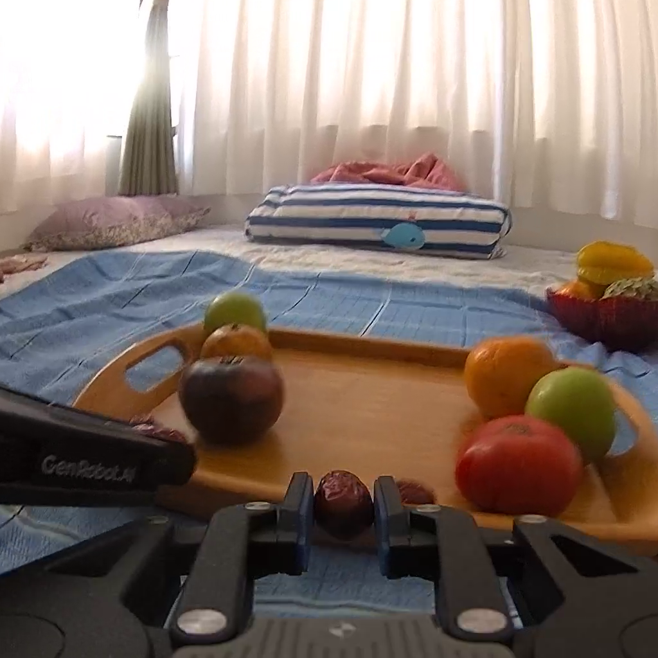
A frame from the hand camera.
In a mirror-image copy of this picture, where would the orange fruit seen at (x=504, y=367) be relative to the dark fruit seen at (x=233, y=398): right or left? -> Left.
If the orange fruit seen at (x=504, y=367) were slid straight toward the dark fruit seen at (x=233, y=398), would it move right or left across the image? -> Left.
